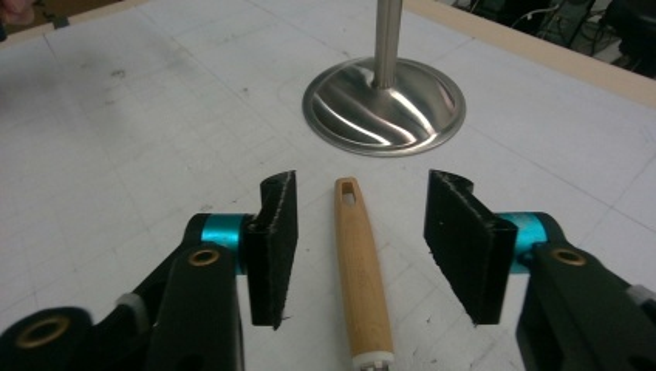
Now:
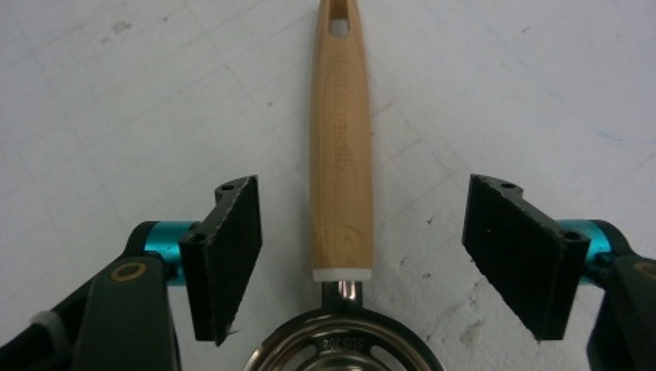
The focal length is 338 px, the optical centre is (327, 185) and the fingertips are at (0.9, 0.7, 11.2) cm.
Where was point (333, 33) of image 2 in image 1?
[346, 202]
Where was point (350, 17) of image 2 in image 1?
[355, 191]
